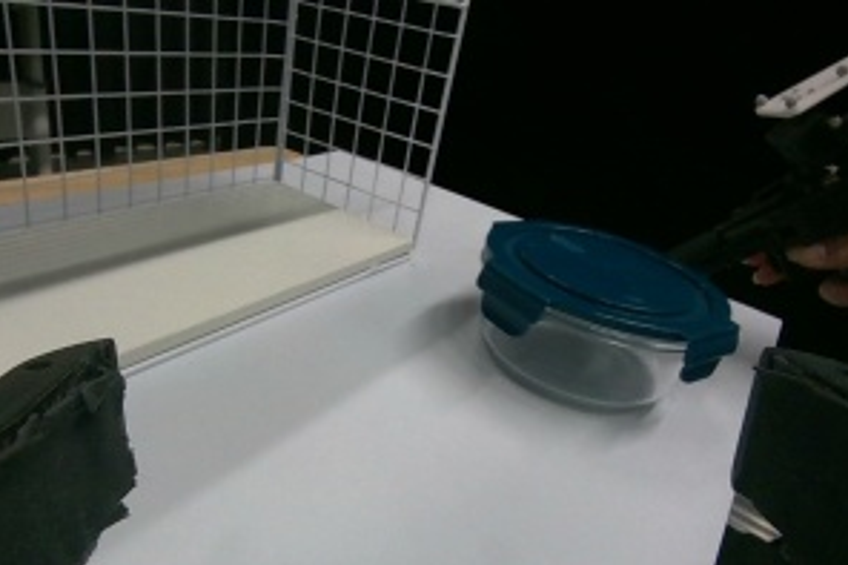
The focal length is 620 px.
[request] Is it true that the container at column 611, row 325 is anywhere but the left half of the image?
[reply] yes
[request] If I poke the container at column 611, row 325 on its left side, will it slide toward the centre of the photo?
[reply] no
